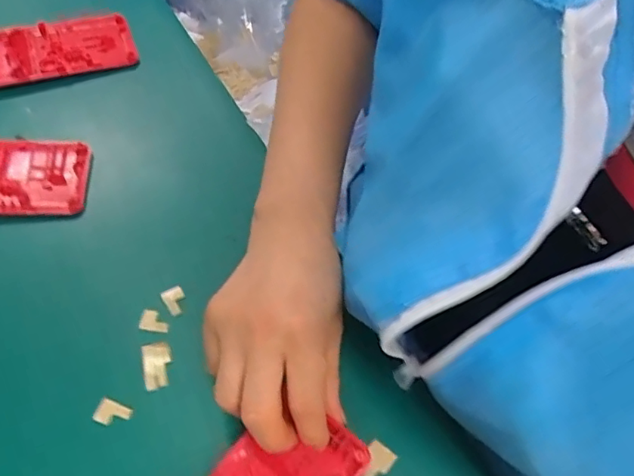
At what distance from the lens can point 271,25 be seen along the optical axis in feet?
2.47

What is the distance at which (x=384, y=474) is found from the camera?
31.6 centimetres

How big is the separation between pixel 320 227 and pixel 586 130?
0.16m

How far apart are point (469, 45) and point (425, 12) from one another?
42 millimetres

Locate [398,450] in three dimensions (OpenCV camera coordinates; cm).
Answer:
(4.7, 12.3, 32.3)

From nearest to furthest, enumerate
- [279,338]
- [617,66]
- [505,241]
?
[617,66] < [505,241] < [279,338]

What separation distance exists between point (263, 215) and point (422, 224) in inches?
4.26

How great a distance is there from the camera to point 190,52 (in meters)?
0.59

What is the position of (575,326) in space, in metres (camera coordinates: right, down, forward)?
(0.092, 0.032, 0.199)

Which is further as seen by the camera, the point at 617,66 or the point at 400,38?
the point at 400,38

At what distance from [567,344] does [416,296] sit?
60 millimetres

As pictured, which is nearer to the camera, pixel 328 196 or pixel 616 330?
pixel 616 330

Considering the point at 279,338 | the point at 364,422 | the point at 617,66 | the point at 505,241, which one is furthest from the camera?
the point at 364,422

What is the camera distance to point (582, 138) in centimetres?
18.0

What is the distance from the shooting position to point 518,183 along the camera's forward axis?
8.47 inches

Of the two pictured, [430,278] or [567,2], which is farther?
[430,278]

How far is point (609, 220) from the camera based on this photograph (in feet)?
0.66

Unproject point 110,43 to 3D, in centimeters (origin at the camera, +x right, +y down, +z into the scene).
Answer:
(-17.3, -16.3, 45.8)

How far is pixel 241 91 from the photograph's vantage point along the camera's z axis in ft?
2.40

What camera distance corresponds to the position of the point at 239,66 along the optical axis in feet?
2.54

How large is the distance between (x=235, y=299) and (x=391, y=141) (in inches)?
4.67

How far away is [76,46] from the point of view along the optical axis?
17.72 inches

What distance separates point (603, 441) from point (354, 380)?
147 mm
